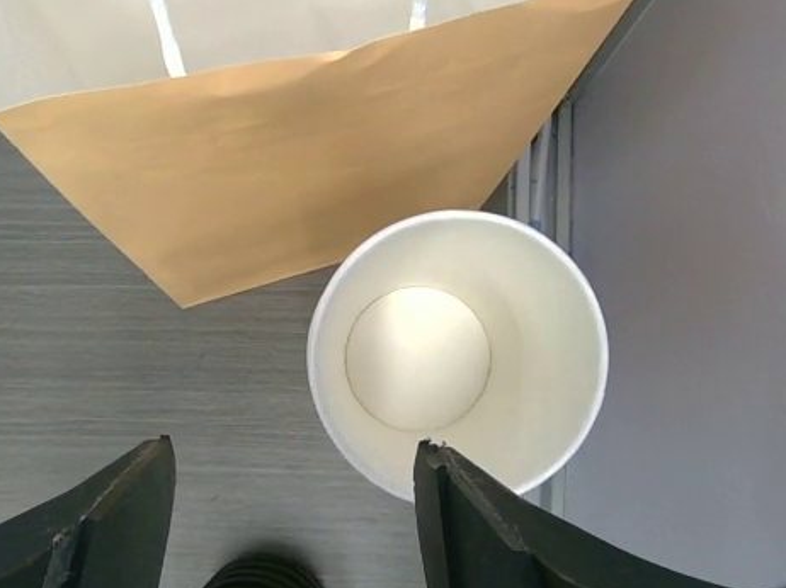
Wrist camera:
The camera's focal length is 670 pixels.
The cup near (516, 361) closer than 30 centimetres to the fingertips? yes
